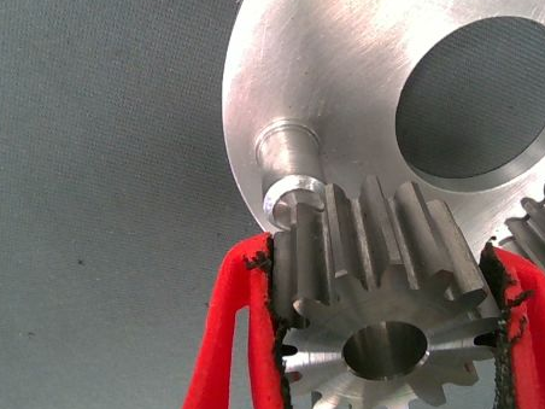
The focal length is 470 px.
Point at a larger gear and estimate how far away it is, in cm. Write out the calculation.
Location: (379, 273)
Opposite edges: (281, 316), (484, 281)
Apparent size = sqrt((484 - 281)^2 + (316 - 281)^2) = 206 px
True size ≈ 3.4 cm
Distance from the camera = focal length * true size / apparent size = 470 * 3.4 / 206 = 7.8 cm
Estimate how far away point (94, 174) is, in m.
0.127
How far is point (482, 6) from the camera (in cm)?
11.2
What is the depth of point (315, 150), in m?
0.116
